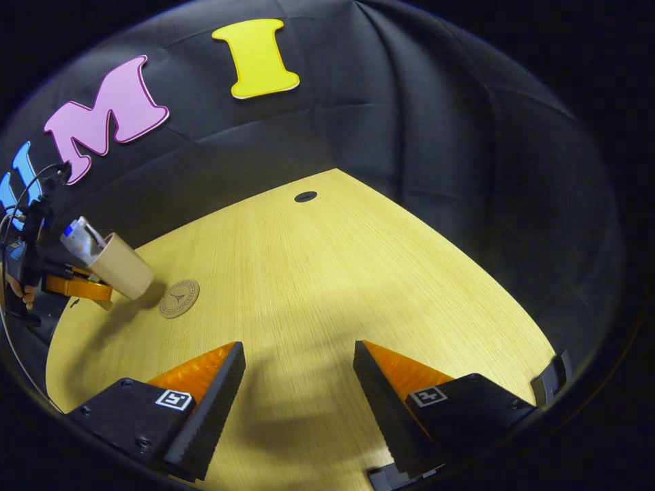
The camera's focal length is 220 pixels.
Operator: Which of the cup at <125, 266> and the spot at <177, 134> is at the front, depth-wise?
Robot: the cup at <125, 266>
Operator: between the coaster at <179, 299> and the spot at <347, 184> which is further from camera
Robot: the spot at <347, 184>
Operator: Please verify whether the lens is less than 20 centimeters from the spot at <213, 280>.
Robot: no
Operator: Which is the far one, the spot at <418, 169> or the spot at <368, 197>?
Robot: the spot at <418, 169>
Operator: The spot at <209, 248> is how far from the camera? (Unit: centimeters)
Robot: 40.1 centimeters
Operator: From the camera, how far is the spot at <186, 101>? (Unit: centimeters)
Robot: 31.0 centimeters
